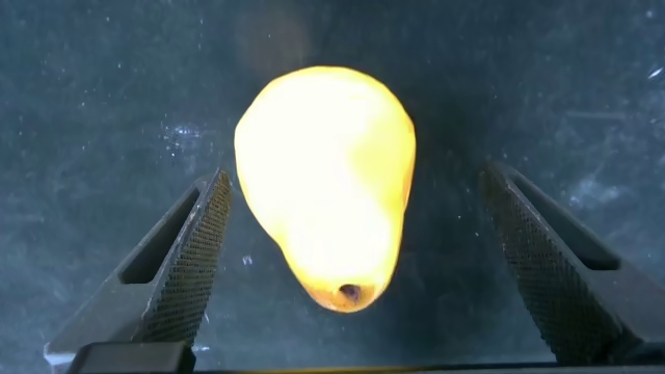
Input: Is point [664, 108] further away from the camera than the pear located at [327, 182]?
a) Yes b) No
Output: a) Yes
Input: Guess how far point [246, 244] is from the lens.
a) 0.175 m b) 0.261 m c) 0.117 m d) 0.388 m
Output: a) 0.175 m
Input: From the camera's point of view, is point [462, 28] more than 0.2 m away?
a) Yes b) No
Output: b) No
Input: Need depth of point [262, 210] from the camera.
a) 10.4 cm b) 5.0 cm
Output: a) 10.4 cm
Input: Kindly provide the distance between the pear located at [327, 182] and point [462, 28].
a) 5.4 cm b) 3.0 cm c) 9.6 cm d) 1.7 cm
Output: c) 9.6 cm
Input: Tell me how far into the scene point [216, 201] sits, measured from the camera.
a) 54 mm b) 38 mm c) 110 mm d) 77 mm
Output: c) 110 mm
